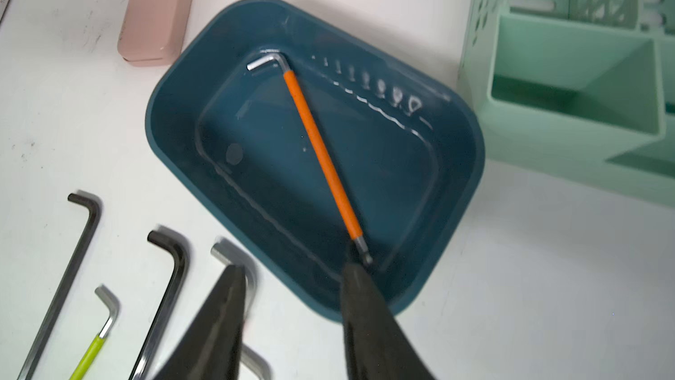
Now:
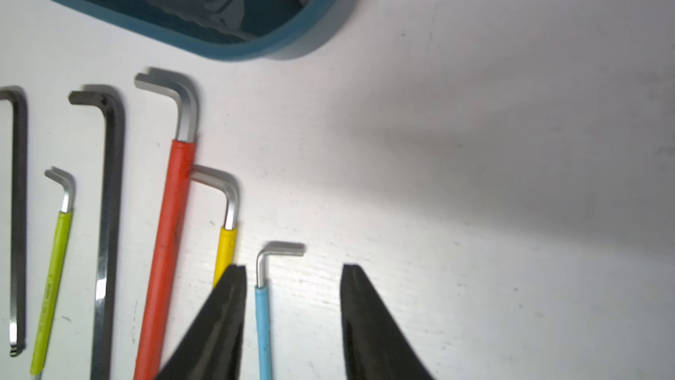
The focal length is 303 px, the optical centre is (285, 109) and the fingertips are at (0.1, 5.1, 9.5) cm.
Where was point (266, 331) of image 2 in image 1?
out of view
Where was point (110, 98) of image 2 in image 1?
[183, 250]
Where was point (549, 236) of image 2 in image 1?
out of view
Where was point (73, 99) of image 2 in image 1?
[152, 238]
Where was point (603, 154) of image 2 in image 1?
out of view
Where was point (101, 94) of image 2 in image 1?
[177, 244]
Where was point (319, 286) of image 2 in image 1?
out of view
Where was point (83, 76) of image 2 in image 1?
[162, 218]
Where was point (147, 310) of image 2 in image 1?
out of view
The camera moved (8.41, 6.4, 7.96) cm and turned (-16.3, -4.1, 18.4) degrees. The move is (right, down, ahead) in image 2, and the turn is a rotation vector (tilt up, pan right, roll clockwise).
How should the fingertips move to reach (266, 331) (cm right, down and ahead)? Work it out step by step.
Same point in image 1: out of view, so can't triangulate
Depth by eye ≈ 17.4 cm
Right of the camera ≈ -1.1 cm
Down from the camera ≈ 11.9 cm
From the fingertips = (right, down, depth) - fingertips = (-1.1, 11.9, 17.4) - (0.1, 5.1, 9.5) = (-1.2, 6.8, 7.9) cm
If I closed now, would that point be between the fingertips? no
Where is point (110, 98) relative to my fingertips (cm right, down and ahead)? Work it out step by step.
Same point in image 1: (183, 250)
Lens distortion: small
Without the rotation = (183, 250) rotated by (16.3, 4.1, -18.4) degrees = (246, 173)
Disparity in x = 246 - 110 = 136 px
Pixels from centre = 246 - 285 = -39 px
Depth = (focal length * move right - pixels from centre * move ahead) / disparity = (303 * 8.41 - (-39) * 7.96) / 136 = (2548.23 - (-310.44)) / 136 = 2858.67 / 136 = 21.0 cm
Right of the camera = (x - centre x) * depth / focal length = (110 - 285) * 21.0 / 303 = -12.1 cm
Down from the camera = (y - centre y) * depth / focal length = (98 - 109) * 21.0 / 303 = -0.8 cm
From the fingertips = (right, down, depth) - fingertips = (-12.1, -0.8, 21.0) - (0.1, 5.1, 9.5) = (-12.2, -5.9, 11.5) cm
If I closed now, would that point be between the fingertips? no
